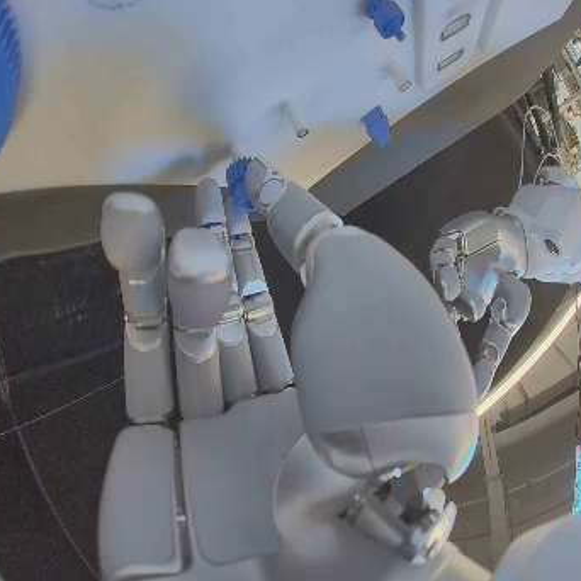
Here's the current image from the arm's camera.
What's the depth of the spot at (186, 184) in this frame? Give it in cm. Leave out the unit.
14.1
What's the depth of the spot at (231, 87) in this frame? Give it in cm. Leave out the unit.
8.6
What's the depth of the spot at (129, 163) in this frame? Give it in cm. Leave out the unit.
9.4
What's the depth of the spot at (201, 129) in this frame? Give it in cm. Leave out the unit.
10.2
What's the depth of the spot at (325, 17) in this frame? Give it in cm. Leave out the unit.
6.8
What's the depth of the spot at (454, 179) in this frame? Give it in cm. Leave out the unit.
50.9
